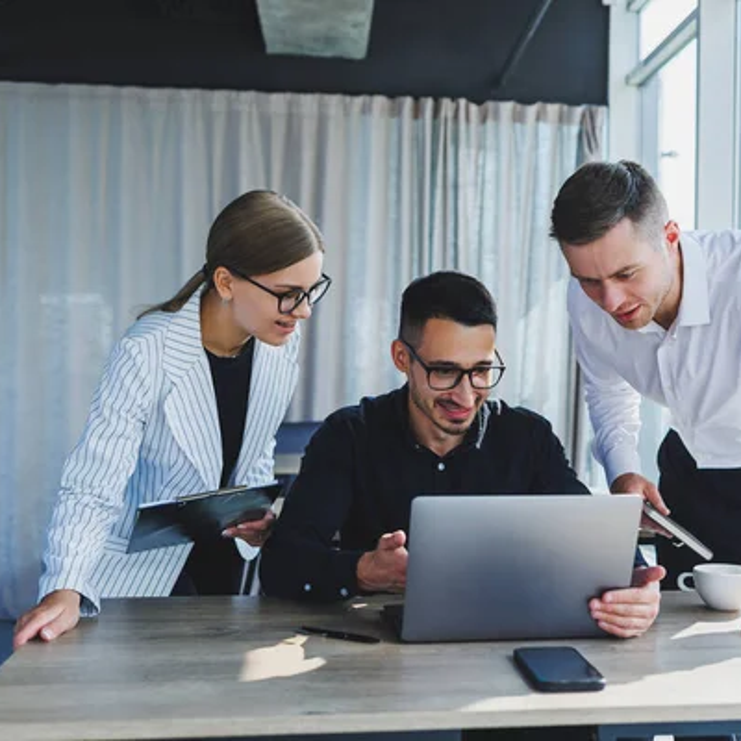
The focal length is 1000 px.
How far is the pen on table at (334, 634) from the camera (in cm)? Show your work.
Opposite edges: (299, 628), (380, 641)
True span parallel to the image plane ≈ 12.4 cm
Span in the image = √((380 − 299)² + (641 − 628)²) = 82 px
Distance = focal length × true span ÷ span in the image = 1000 × 12.4 ÷ 82 = 151.2 cm
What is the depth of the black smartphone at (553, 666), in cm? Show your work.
Opposite edges: (517, 669), (597, 669)
True span parallel to the image plane ≈ 10.5 cm
Span in the image = 597 − 517 = 80 px
Distance = focal length × true span ÷ span in the image = 1000 × 10.5 ÷ 80 = 131.2 cm
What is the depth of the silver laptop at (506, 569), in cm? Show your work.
Opposite edges: (407, 569), (634, 567)
True span parallel to the image plane ≈ 32.5 cm
Span in the image = √((634 − 407)² + (569 − 567)²) = 227 px
Distance = focal length × true span ÷ span in the image = 1000 × 32.5 ÷ 227 = 143.2 cm
